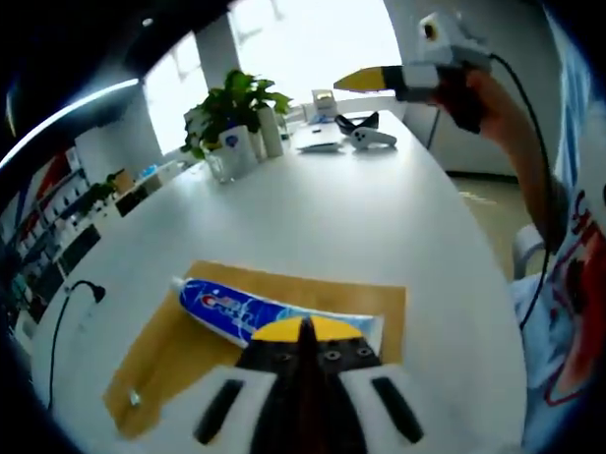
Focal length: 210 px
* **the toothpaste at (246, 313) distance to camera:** 13.3 centimeters
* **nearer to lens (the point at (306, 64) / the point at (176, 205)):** the point at (176, 205)
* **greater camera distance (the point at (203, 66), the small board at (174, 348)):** the point at (203, 66)
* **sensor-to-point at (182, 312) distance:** 15.1 centimeters
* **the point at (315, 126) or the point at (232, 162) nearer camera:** the point at (232, 162)
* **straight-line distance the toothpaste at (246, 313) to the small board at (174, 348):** 7.4 centimeters
